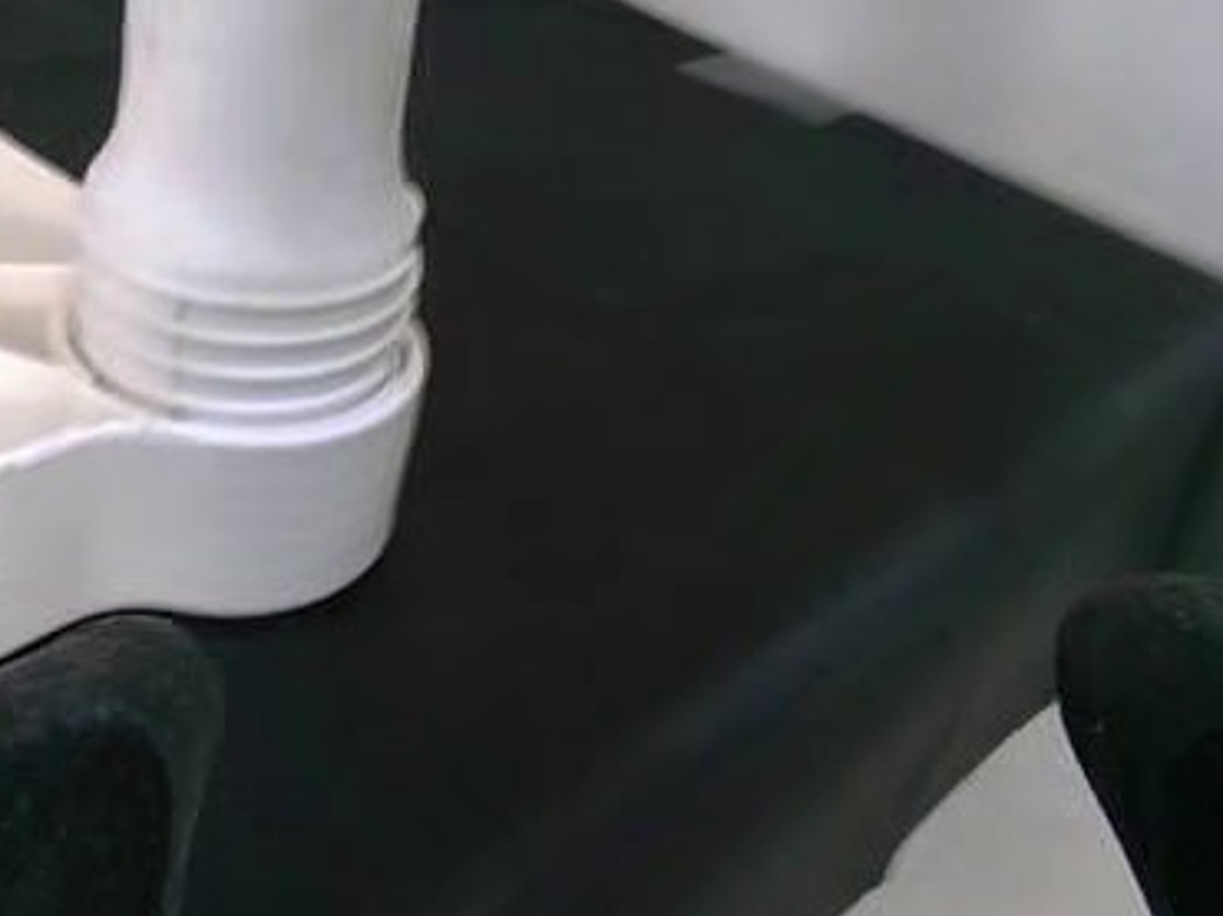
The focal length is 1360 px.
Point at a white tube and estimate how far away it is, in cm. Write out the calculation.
Location: (252, 209)
Endpoints: (127, 48), (407, 67)
Apparent size = sqrt((407 - 127)^2 + (67 - 48)^2) = 281 px
Physical size: about 3.9 cm
Distance = focal length * physical size / apparent size = 1360 * 3.9 / 281 = 18.9 cm
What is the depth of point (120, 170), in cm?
19.6
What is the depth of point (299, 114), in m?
0.188
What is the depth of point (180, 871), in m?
0.089
